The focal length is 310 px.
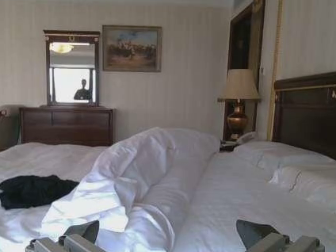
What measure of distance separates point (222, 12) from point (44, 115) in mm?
2736

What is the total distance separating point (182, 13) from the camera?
173.02 inches

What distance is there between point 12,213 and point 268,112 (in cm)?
256.1

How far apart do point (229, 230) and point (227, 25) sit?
3.918 m

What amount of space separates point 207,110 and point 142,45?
1280 mm

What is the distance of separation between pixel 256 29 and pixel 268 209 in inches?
104.45

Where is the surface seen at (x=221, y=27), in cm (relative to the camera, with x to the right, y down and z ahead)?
(72.6, -134.0, 445.9)

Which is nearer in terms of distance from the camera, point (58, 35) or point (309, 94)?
point (309, 94)

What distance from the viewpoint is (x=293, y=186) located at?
1.499 m

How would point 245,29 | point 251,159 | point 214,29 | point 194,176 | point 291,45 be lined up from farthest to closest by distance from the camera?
point 214,29 > point 245,29 > point 291,45 > point 251,159 > point 194,176

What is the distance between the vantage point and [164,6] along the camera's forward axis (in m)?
4.364

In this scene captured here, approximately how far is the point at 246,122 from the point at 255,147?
0.926m

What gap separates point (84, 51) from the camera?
13.970 ft

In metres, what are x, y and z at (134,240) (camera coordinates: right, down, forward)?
(-0.083, 0.292, 0.769)

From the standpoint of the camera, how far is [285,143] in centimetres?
260.9

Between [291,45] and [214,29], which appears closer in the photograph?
[291,45]

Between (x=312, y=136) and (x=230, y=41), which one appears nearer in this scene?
(x=312, y=136)

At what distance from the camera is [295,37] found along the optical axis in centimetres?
263.4

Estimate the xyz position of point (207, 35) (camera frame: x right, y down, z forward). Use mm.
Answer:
(532, -1234, 4448)

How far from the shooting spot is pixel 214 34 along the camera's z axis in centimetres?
445.6

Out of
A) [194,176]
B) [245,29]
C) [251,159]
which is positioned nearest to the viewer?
[194,176]

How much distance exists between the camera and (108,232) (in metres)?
0.757

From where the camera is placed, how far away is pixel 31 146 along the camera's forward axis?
88.88 inches
